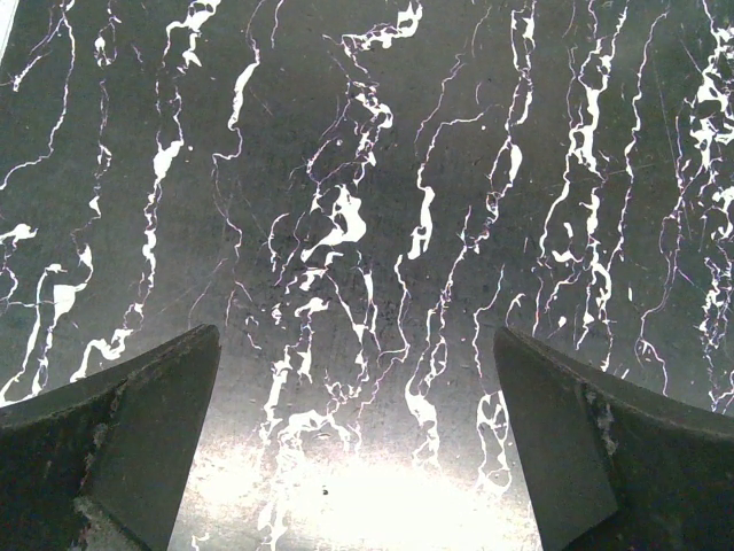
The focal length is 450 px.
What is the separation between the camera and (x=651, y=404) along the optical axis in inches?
3.21

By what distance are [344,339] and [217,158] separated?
5.80 inches

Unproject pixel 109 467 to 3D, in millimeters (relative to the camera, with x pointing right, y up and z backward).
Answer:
(-48, -36, -85)

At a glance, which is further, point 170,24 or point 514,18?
point 514,18

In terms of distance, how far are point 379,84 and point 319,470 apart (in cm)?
26.8

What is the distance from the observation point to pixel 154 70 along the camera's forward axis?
29.3 cm

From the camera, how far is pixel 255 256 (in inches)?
11.80

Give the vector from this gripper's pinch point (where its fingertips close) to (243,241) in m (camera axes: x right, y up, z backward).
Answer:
(-0.075, 0.044, -0.150)

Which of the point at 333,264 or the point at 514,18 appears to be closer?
the point at 333,264

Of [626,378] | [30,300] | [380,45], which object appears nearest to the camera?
[30,300]

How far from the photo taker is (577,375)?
9.8 centimetres

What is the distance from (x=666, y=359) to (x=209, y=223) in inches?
13.82

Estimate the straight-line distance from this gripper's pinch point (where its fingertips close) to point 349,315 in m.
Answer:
0.158

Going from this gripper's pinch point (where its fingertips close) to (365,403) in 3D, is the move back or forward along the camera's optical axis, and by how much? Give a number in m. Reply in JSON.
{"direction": "forward", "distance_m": 0.159}

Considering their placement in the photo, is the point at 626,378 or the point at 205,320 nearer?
the point at 205,320

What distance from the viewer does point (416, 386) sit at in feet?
1.027

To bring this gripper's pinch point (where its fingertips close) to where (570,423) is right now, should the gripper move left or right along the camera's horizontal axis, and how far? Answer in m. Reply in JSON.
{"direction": "right", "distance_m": 0.047}

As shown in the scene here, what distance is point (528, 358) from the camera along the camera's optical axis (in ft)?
0.396

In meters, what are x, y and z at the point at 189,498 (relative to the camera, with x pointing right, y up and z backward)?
(-0.110, -0.143, -0.291)

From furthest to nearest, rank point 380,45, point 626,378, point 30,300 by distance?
point 626,378, point 380,45, point 30,300

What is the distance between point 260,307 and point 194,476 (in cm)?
11.9

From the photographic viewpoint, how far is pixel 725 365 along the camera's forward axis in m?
0.346

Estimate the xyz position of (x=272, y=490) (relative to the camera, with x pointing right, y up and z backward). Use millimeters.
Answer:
(-57, -141, -298)

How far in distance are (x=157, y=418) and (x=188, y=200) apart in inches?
8.55

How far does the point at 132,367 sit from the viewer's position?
103 mm

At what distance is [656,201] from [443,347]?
20.2 centimetres

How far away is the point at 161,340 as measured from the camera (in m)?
0.291
